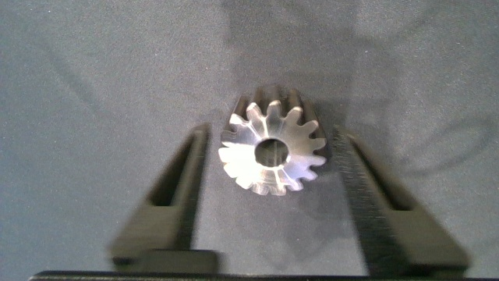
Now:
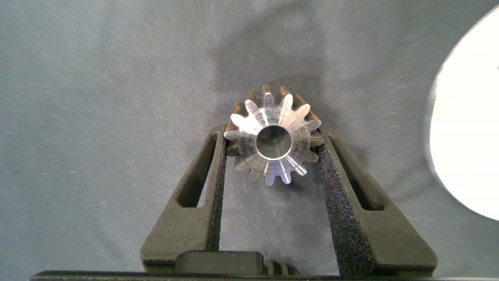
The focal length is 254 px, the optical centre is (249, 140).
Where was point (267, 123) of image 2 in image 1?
moved
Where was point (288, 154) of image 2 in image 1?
moved
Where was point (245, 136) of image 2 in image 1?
moved
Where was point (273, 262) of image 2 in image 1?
[276, 87]
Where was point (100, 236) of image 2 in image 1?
[57, 64]
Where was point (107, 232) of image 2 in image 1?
[63, 57]
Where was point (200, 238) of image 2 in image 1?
on the gripper
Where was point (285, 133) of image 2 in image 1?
moved
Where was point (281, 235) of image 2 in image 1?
[285, 41]
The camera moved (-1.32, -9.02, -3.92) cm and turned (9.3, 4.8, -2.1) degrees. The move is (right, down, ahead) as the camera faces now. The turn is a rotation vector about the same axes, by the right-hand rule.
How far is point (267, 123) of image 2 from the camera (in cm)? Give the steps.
In image 1: it moved, so can't triangulate
Depth ≈ 10.6 cm
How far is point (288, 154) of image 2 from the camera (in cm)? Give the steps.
In image 1: it moved, so can't triangulate
Depth ≈ 11.0 cm
